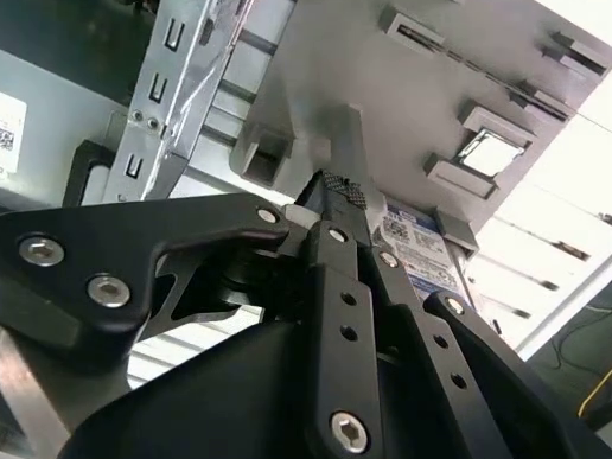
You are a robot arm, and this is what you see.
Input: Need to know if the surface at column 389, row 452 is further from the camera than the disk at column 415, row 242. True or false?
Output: False.
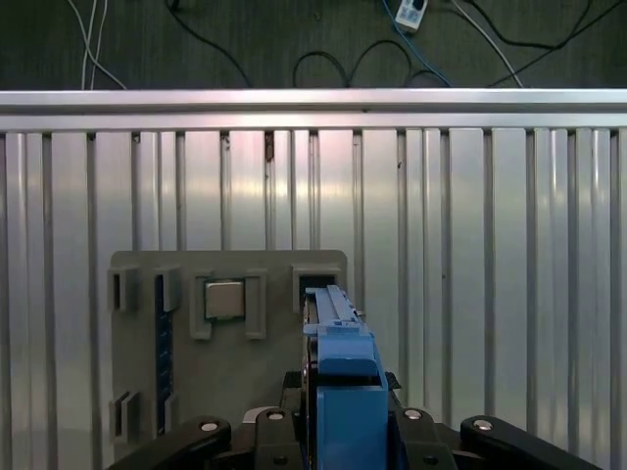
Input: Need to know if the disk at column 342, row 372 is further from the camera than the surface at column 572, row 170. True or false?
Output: False.
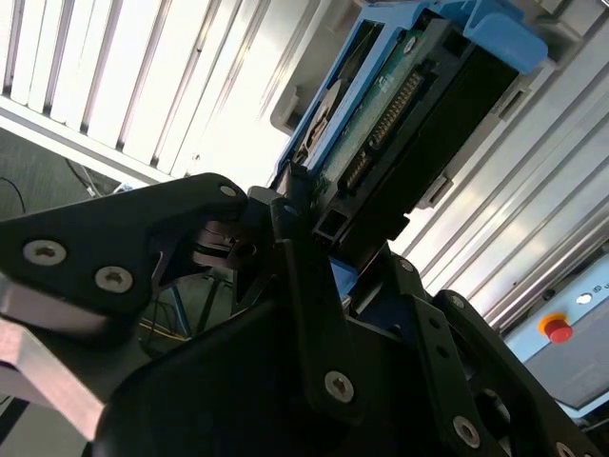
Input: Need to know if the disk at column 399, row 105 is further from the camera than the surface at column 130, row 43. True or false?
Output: False.
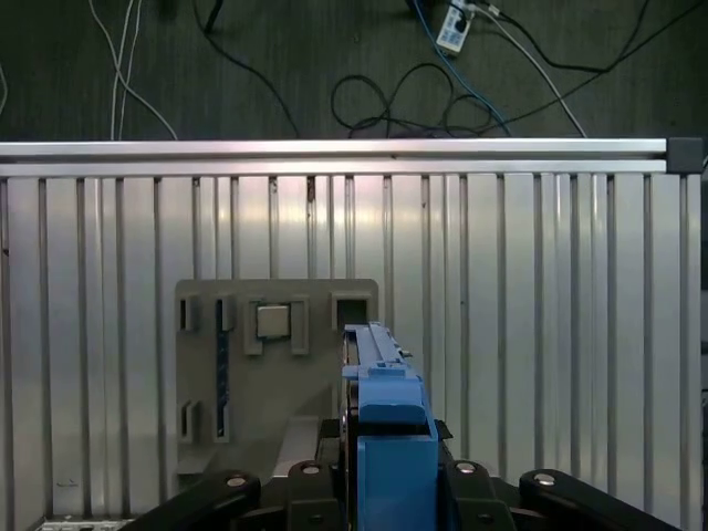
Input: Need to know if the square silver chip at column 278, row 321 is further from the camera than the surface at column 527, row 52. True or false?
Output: False.
